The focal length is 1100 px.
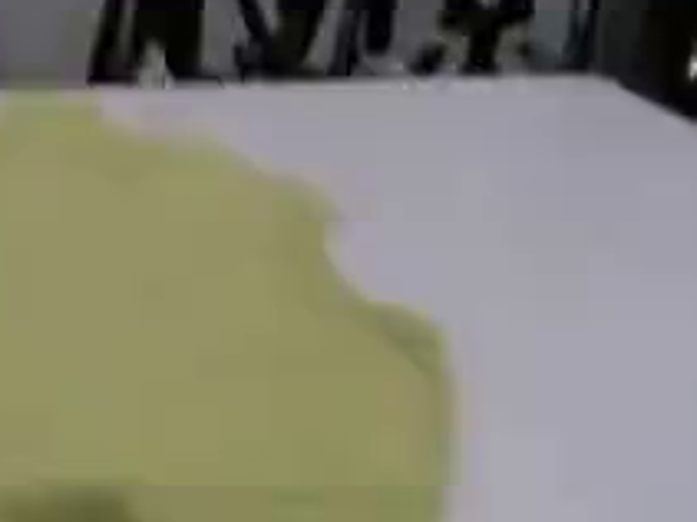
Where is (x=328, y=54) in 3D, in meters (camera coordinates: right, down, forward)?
(-0.031, -0.247, 1.377)

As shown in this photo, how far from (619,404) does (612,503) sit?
0.075m

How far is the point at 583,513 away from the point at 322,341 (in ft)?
0.442

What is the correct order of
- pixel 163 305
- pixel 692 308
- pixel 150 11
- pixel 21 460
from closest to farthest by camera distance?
pixel 21 460 → pixel 163 305 → pixel 692 308 → pixel 150 11

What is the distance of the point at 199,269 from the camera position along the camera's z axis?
1.724 ft

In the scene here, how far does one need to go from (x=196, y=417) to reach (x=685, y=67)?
45.59 inches

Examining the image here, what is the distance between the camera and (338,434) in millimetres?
393

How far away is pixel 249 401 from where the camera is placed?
0.406 meters

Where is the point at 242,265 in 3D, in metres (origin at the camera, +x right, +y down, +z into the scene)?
(-0.052, 0.002, 0.530)

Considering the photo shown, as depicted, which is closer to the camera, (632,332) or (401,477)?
(401,477)

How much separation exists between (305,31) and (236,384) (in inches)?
37.46

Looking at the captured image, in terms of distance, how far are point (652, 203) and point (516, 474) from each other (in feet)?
1.120

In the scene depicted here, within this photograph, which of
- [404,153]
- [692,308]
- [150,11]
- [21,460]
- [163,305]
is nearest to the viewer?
[21,460]

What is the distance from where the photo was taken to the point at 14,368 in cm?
41.1

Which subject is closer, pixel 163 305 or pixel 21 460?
pixel 21 460

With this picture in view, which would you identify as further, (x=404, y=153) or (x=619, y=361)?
(x=404, y=153)

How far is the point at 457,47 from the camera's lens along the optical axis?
148.2 centimetres

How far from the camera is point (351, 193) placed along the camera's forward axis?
0.681m

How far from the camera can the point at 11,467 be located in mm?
341

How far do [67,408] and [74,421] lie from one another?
0.012m

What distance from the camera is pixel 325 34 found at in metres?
1.372

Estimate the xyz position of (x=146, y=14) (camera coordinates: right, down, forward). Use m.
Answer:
(-0.222, -0.267, 1.204)

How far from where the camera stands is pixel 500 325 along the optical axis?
0.510m
